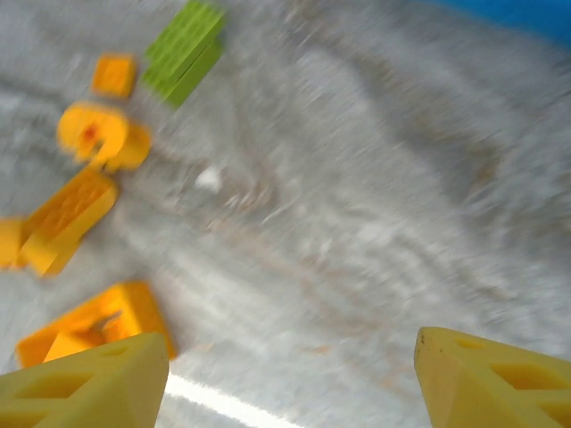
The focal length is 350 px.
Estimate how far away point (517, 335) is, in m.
0.22
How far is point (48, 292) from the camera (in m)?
0.29
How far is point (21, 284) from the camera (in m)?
0.29
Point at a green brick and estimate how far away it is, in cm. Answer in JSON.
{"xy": [185, 49], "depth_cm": 25.9}
